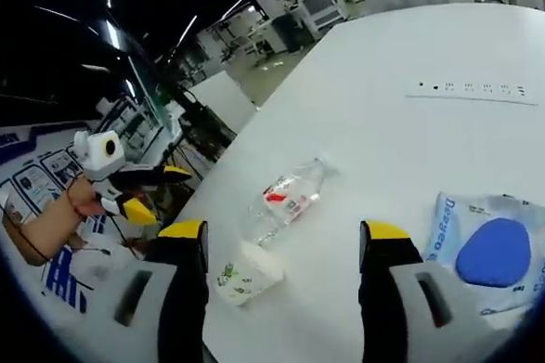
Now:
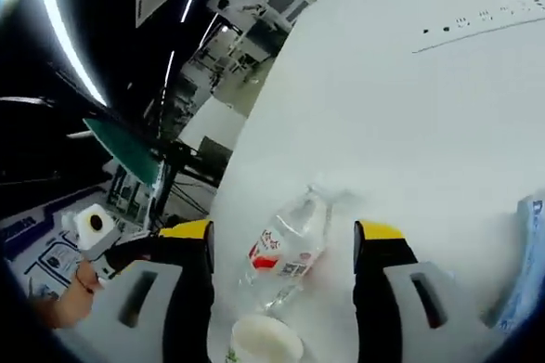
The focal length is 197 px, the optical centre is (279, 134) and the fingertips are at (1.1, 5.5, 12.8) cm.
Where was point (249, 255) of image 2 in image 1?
[263, 193]
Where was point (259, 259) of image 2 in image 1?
[272, 195]
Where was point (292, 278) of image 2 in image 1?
[289, 215]
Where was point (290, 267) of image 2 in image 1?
[292, 204]
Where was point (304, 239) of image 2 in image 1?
[306, 188]
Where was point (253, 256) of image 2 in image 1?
[267, 193]
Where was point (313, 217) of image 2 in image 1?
[313, 178]
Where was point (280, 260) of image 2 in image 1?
[288, 197]
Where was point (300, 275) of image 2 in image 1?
[294, 214]
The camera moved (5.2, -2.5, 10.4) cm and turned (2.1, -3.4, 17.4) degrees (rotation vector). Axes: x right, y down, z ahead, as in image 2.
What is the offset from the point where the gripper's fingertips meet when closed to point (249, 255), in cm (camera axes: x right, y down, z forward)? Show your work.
Match in image 1: (263, 193)
Lens distortion: too large to triangulate
Depth ≈ 17.2 cm
Right of the camera ≈ -3.2 cm
Down from the camera ≈ 12.5 cm
From the fingertips = (right, down, depth) - fingertips = (-3.2, 12.5, 17.2) - (1.1, 5.5, 12.8) = (-4.3, 7.0, 4.4) cm
Between the fingers? no
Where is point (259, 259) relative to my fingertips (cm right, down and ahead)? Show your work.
Match in image 1: (272, 195)
Lens distortion: too large to triangulate
Depth ≈ 15.5 cm
Right of the camera ≈ -1.9 cm
Down from the camera ≈ 11.6 cm
From the fingertips = (right, down, depth) - fingertips = (-1.9, 11.6, 15.5) - (1.1, 5.5, 12.8) = (-3.0, 6.1, 2.7) cm
Between the fingers? no
